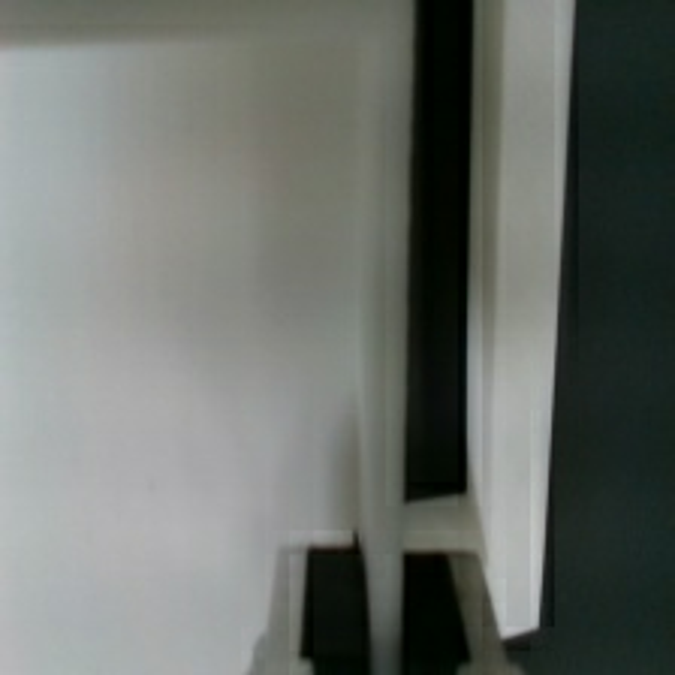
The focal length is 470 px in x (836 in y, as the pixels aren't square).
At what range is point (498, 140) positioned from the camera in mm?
147

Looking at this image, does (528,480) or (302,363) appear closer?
(302,363)

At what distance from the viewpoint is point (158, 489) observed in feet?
0.46

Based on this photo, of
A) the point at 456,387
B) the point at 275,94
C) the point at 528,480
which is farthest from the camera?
the point at 456,387

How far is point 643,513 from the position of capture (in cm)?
20.6

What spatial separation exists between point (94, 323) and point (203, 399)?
0.105 feet

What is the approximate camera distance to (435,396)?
191mm

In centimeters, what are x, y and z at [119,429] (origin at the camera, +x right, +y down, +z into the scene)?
(-6.4, 1.6, 13.8)

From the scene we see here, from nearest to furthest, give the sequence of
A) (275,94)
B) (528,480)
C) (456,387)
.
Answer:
(275,94) < (528,480) < (456,387)

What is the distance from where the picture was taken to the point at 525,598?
175 millimetres

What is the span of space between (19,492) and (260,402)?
72mm

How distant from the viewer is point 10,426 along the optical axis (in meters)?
0.14

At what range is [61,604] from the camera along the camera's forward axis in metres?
0.14

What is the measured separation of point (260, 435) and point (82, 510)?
54 mm

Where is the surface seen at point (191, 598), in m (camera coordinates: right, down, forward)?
(-0.046, 0.045, 0.145)

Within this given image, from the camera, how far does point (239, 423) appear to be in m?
0.14

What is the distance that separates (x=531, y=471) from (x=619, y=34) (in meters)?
0.09

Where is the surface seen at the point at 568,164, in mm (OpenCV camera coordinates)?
(83, -35, 175)

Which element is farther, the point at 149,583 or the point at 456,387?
the point at 456,387

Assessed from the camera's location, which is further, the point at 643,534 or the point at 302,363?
the point at 643,534

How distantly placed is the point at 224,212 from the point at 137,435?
4.5cm

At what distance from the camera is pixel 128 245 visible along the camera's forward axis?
0.13 meters

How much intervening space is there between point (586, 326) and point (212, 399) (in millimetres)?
143
